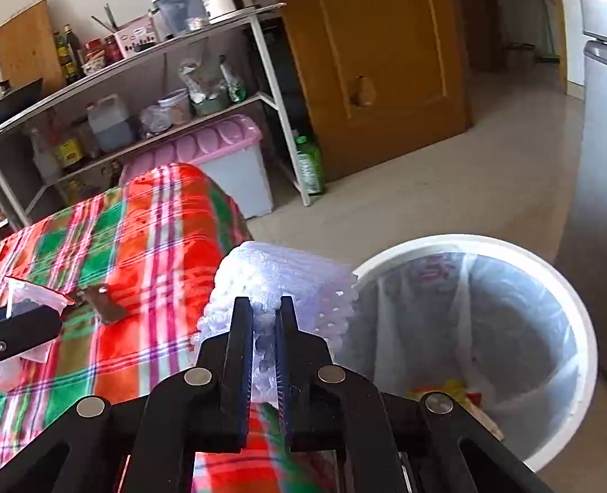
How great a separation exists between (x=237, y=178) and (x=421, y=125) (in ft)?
2.684

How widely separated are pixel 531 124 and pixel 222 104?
60.66 inches

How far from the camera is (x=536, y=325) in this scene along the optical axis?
279mm

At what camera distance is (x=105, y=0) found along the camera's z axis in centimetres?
95.5

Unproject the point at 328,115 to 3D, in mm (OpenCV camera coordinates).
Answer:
(101, -481, 1216)

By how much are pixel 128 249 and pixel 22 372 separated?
7.23 inches

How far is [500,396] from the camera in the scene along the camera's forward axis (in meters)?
0.327

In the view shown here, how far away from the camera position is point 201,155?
42.23 inches

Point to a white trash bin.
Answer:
[566,311]

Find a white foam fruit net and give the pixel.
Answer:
(290, 288)

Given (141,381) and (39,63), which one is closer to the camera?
(141,381)

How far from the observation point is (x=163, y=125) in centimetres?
117.8

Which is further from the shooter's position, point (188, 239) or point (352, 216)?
point (352, 216)

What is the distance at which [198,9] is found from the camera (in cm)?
94.3

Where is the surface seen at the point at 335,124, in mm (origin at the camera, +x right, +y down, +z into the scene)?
(129, -455, 1244)

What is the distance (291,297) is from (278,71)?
1244 millimetres

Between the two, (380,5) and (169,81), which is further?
(169,81)

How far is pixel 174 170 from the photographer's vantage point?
49.6 centimetres

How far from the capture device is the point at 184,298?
274 millimetres
